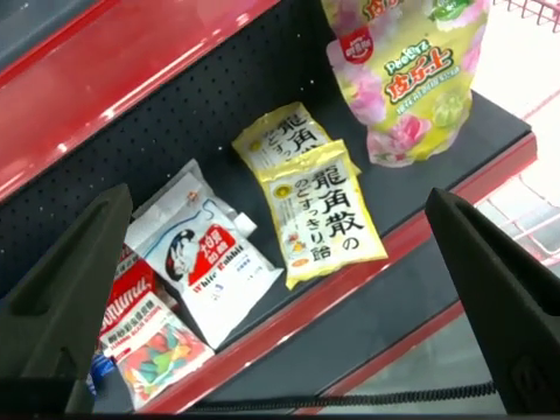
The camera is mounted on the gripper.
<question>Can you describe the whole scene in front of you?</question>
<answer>Several bags of sweets are lying on a dark shelf with a red front edge, in what looks like a shop. There are yellow bags in the middle, a white bag with a rabbit and some colourful bags to the left, and a yellow-green pouch with pink flowers at the upper right. Dark gripper fingers show at both sides of the view.</answer>
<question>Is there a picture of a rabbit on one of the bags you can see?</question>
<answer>Yes, the white bag has a rabbit pictured on it.</answer>
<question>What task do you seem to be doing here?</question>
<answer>Handling snack bags on a store shelf</answer>
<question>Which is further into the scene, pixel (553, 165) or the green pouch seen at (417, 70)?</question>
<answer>pixel (553, 165)</answer>
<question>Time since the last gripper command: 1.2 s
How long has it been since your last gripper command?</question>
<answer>It has been 1.2 seconds since the last gripper command.</answer>
